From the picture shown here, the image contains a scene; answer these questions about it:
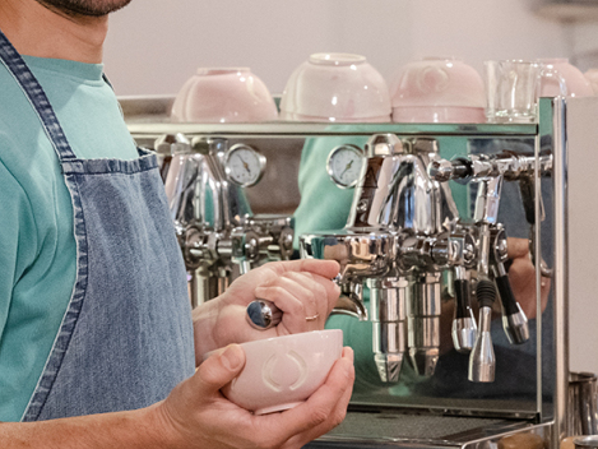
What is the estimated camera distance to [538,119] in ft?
6.48

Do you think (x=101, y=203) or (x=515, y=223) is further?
(x=515, y=223)

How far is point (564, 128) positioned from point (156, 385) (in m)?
0.69

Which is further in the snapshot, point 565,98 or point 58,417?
point 565,98

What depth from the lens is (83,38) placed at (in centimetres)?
151

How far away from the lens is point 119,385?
4.73 feet

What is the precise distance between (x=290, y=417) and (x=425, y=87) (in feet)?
3.18

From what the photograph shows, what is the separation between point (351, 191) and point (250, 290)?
0.49 m

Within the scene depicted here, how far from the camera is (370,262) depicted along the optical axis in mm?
1959

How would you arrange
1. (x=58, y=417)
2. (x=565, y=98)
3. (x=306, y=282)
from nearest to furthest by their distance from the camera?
(x=58, y=417)
(x=306, y=282)
(x=565, y=98)

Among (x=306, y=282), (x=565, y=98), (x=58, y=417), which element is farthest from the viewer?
(x=565, y=98)

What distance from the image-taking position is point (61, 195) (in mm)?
1412

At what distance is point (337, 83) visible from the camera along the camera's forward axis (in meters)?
2.17

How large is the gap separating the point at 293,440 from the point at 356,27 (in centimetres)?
208

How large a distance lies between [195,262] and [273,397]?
92 centimetres

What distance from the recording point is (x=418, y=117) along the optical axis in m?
2.15

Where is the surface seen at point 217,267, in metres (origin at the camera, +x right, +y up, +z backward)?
(-0.10, -0.05, -2.16)

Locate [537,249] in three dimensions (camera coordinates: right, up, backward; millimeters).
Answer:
(273, -29, -1973)

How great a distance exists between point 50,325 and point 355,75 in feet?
2.82

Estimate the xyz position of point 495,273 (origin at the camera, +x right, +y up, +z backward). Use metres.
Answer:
(0.23, -0.06, -1.99)

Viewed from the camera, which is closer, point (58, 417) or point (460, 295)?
point (58, 417)

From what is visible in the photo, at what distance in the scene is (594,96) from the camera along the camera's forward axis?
2026mm

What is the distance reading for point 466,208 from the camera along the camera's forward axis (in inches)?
79.6
